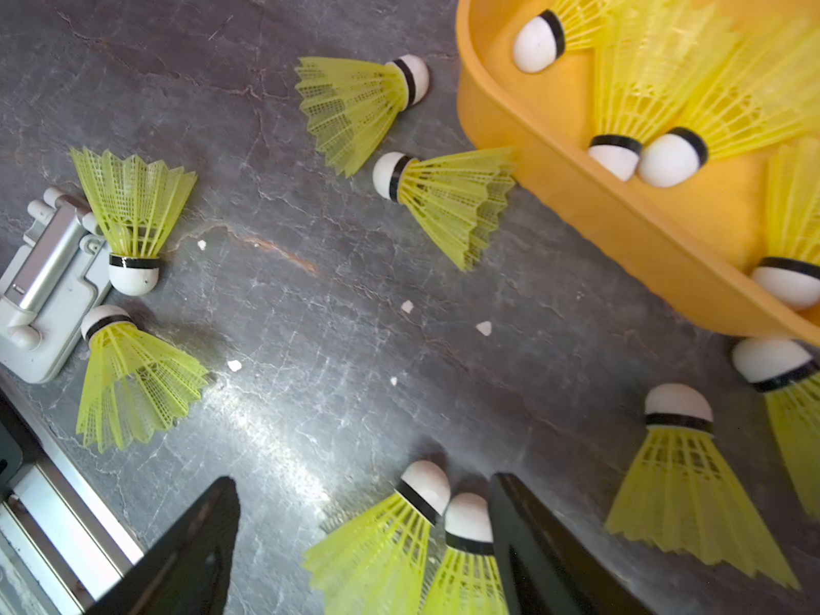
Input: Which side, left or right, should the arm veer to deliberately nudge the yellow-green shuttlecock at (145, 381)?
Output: left
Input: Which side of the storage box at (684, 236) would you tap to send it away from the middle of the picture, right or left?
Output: left
